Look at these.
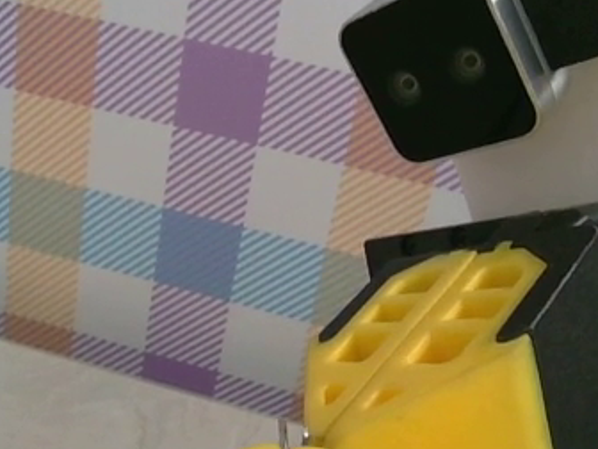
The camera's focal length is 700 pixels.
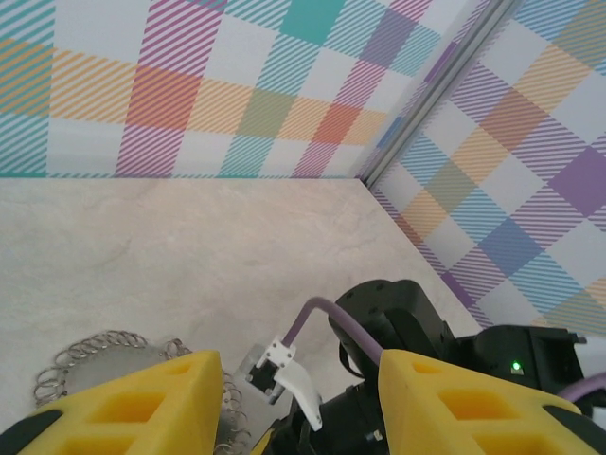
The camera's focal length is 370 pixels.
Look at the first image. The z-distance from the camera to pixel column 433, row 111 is 170 millimeters.
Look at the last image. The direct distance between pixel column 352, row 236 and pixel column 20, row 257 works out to 519 millimeters.
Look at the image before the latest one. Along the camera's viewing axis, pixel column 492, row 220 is 172 millimeters out.
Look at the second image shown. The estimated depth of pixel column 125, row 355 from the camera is 375 millimeters.
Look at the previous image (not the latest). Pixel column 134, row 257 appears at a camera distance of 757 millimeters.
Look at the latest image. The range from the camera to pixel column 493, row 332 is 273 millimeters.
